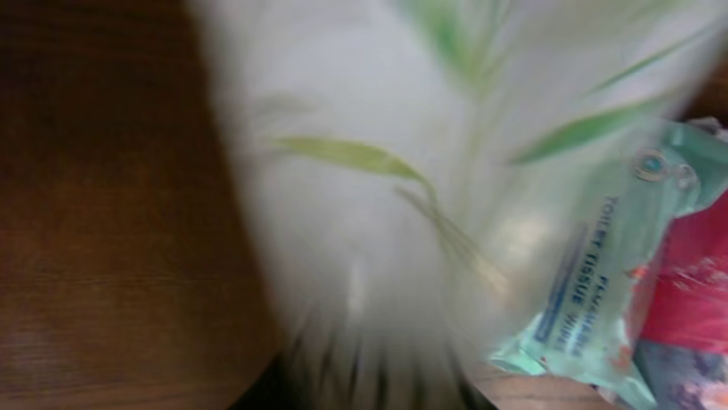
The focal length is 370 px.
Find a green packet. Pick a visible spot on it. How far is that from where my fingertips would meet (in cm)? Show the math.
Where the fingertips would meet: at (361, 337), depth: about 9.5 cm
Green packet: at (661, 181), depth: about 13.7 cm
Forward = object depth - fingertip depth = 13.7 - 9.5 = 4.2 cm
Right of the fingertips: about 11.2 cm
Down from the fingertips: about -4.3 cm
Total distance = sqrt(forward^2 + right^2 + down^2) = sqrt(4.2^2 + 11.2^2 + (-4.3)^2) = 12.7 cm
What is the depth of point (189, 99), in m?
0.154
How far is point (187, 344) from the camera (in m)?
0.161
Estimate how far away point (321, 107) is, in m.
0.162
